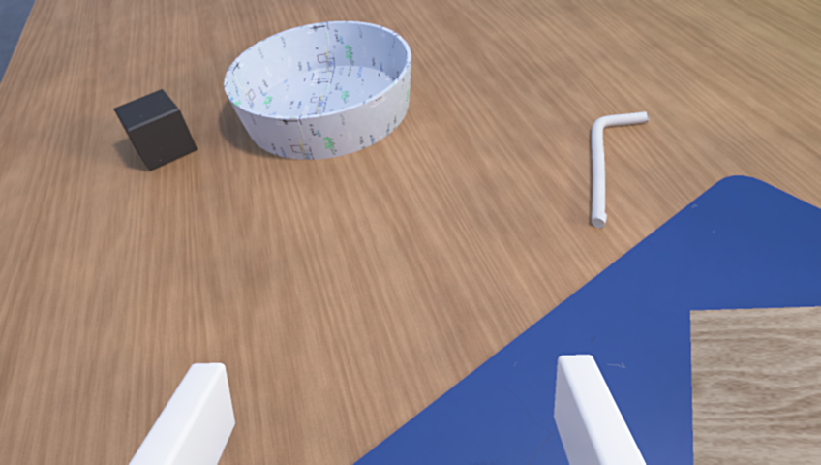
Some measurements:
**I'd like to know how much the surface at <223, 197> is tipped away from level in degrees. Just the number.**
0

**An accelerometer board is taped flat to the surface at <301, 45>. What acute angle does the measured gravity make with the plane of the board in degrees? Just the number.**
8

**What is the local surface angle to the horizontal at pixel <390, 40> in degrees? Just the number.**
82

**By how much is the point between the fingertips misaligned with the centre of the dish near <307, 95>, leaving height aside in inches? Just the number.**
9.6

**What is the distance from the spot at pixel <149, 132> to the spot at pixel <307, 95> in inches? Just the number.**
4.0

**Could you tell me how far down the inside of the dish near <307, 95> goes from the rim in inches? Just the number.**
1.1

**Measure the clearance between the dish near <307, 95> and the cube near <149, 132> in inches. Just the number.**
1.1

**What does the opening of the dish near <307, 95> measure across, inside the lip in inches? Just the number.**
4.3

